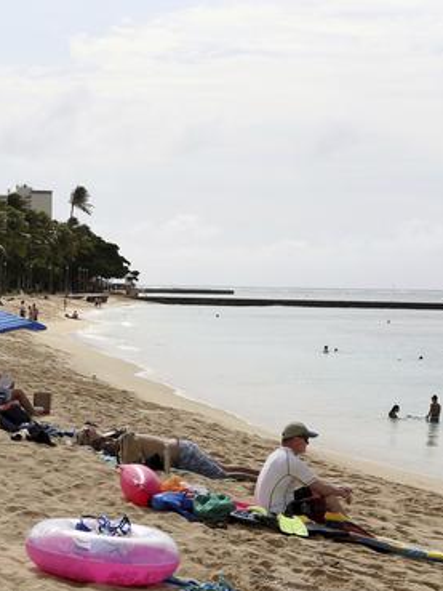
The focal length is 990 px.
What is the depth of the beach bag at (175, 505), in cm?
818.0
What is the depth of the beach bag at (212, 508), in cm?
793.8
